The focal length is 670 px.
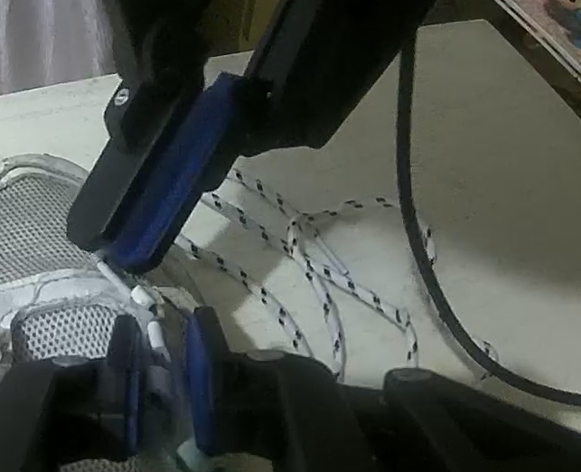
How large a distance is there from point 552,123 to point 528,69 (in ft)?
0.182

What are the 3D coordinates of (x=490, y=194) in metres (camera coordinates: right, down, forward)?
(0.105, -0.019, 0.345)

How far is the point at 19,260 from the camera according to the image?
20.2 centimetres

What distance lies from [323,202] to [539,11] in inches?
19.80

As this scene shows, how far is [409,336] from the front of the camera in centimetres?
27.5

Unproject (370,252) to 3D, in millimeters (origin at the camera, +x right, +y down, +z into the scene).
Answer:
(35, 8, 297)

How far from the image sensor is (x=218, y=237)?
28.4 cm

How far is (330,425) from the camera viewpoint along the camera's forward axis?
0.270ft

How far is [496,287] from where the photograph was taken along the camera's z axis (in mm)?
307

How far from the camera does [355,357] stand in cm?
26.3

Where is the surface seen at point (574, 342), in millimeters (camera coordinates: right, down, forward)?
(135, 51, 297)

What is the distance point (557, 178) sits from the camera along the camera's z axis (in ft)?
1.209

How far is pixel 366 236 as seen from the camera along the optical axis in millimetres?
303

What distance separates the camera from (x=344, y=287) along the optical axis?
28.2 cm
